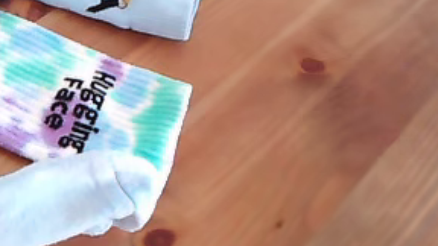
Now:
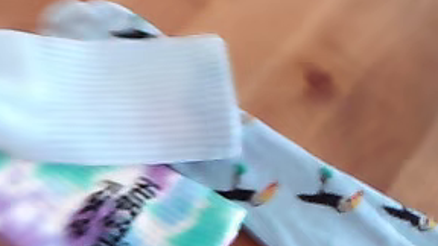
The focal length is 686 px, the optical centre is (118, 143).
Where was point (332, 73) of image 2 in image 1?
[325, 61]
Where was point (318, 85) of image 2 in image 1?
[311, 71]
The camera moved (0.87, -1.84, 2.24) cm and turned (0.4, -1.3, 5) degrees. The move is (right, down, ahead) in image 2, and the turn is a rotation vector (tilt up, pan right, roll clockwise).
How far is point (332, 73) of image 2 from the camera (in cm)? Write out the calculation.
In image 1: (325, 61)
Lens distortion: small
Corrected for the turn = (325, 61) rotated by (-0.4, 1.3, -5) degrees = (334, 47)
Shift in y = 47 − 73 = -26 px
Pixels from centre = 47 − 143 = -96 px
Depth = (focal length × move down − pixels from centre × move ahead) / shift = (686 × (-1.84) − (-96) × 2.24) / (-26) = (-1262.24 − (-215.04)) / (-26) = -1047.2 / (-26) = 40.3 cm
